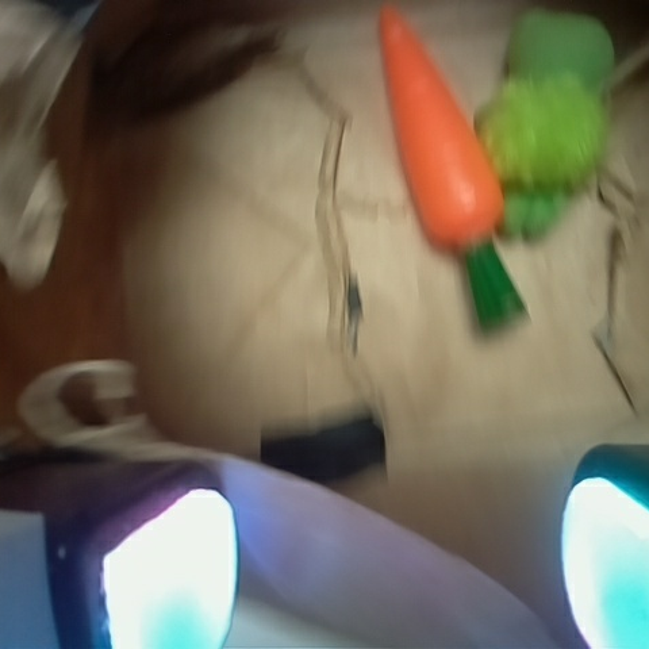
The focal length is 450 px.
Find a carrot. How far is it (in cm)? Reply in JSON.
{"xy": [453, 183], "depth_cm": 15.4}
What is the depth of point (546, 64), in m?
0.146
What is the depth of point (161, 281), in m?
0.175
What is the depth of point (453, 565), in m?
0.170
